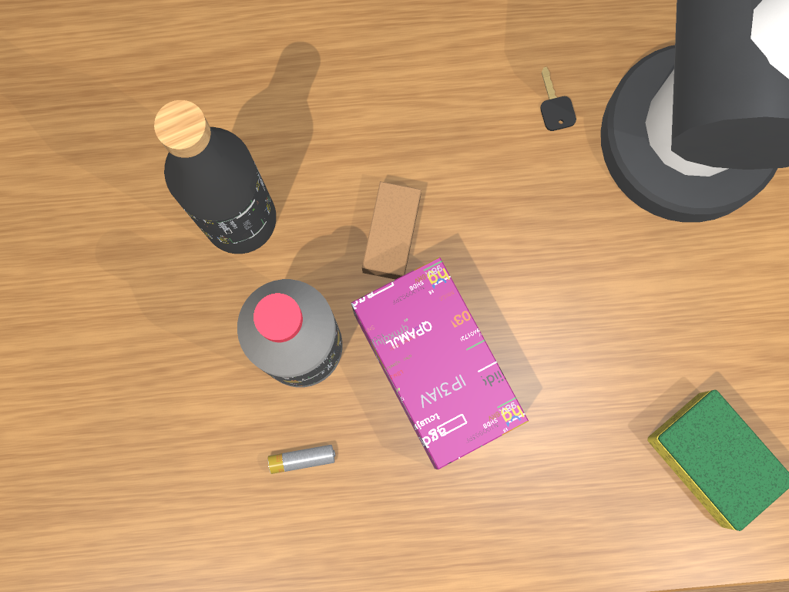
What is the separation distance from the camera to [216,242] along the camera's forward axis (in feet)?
2.582

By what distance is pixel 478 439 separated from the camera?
28.65 inches

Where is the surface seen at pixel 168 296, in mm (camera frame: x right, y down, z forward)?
(-181, 0, 812)

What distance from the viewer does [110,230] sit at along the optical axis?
2.692 feet

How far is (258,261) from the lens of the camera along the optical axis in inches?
32.14

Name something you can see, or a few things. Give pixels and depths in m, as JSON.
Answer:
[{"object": "bottle", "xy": [290, 333], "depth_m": 0.642}, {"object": "box", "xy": [438, 363], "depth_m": 0.737}]

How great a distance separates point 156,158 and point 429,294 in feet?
0.856

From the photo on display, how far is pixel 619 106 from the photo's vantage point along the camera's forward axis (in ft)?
2.627

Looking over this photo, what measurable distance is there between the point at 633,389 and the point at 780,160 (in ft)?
0.701

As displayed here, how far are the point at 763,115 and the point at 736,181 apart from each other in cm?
19.0

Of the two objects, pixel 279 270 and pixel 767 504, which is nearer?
pixel 767 504

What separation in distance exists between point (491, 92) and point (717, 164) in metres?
0.212

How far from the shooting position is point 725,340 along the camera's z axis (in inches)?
31.74

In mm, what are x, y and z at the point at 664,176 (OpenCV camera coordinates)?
(210, -93, 792)

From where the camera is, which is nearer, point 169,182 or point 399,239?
point 169,182

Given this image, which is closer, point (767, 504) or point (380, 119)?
point (767, 504)

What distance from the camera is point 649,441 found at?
2.578ft

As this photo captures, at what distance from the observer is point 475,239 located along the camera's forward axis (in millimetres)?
819
